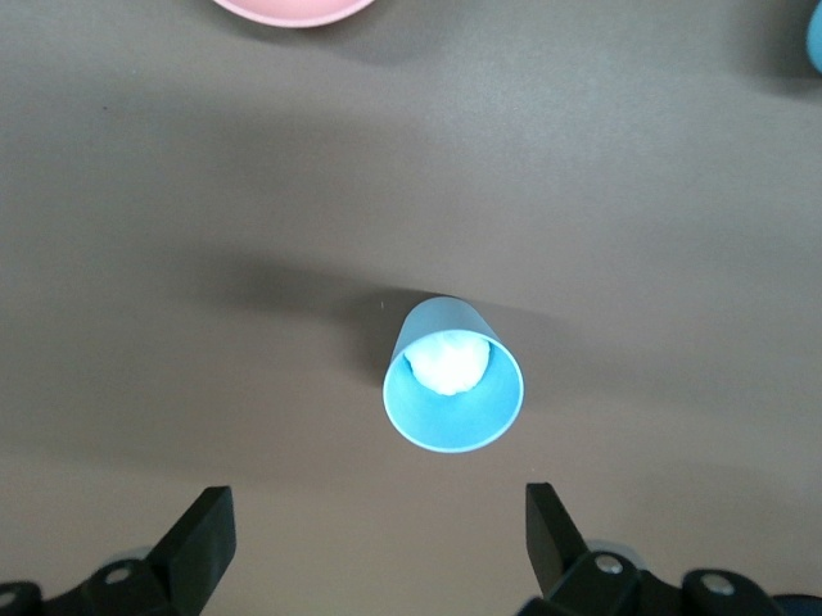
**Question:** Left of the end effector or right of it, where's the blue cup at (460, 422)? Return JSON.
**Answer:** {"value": "right"}

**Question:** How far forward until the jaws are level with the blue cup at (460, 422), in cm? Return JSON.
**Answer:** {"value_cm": 13.8}

